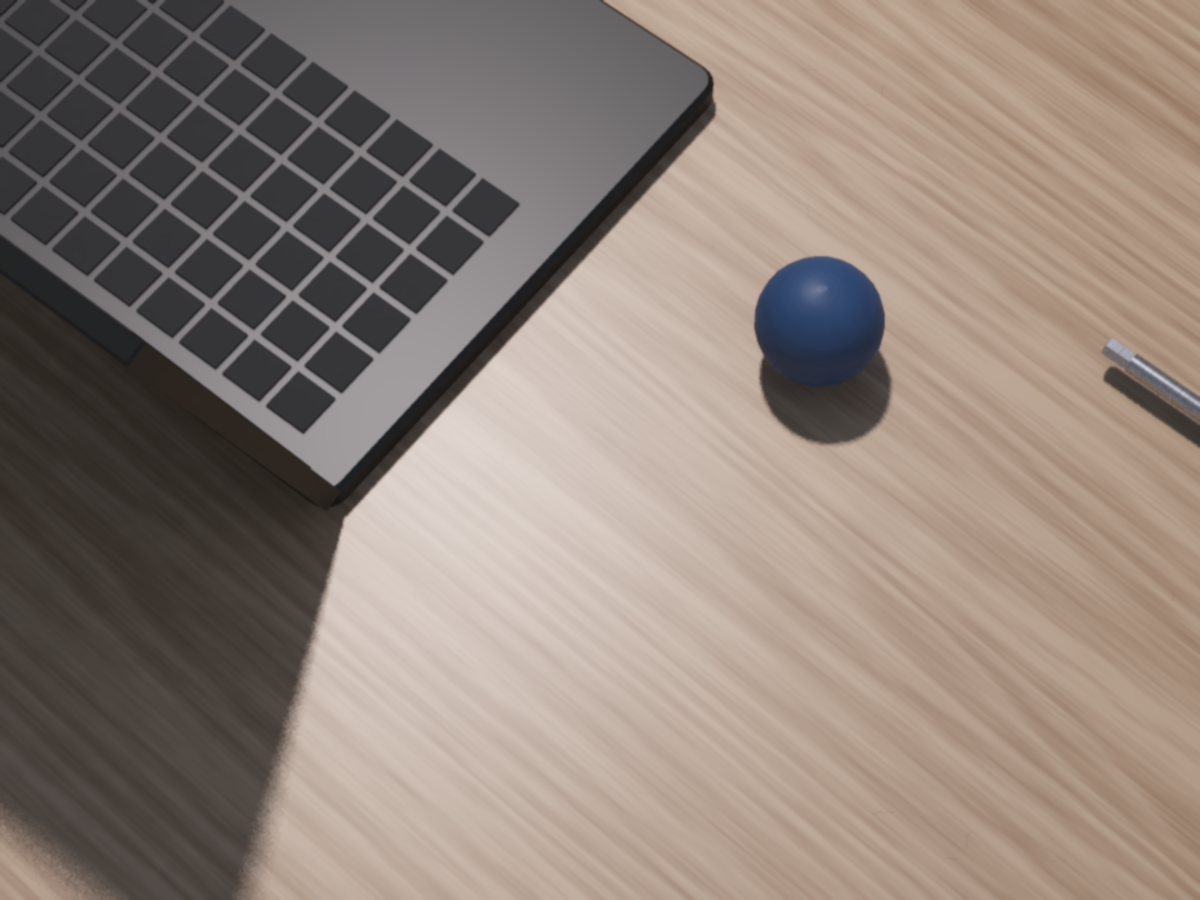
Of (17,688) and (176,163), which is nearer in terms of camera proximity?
(17,688)

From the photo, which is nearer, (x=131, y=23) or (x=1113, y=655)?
(x=1113, y=655)

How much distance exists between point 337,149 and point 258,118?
0.099ft

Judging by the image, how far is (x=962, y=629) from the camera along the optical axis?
94.6cm

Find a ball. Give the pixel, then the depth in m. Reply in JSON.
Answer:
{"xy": [819, 321], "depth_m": 0.950}

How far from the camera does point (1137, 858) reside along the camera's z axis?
911mm

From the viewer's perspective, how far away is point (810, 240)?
1011 mm

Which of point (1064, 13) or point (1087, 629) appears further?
point (1064, 13)

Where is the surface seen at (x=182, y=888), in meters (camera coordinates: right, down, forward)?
(-0.127, 0.134, 0.906)

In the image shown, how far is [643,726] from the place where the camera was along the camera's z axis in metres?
0.930

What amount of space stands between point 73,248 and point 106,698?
15.8 centimetres

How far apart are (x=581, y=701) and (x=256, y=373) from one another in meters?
0.154

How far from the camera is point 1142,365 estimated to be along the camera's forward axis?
974 mm

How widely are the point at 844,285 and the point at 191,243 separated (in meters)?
0.220

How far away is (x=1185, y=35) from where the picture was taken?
1049 mm

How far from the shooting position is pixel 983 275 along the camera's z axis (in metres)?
1.005

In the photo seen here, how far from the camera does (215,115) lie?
1.018m

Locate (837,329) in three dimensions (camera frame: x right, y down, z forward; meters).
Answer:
(0.076, -0.039, 0.951)
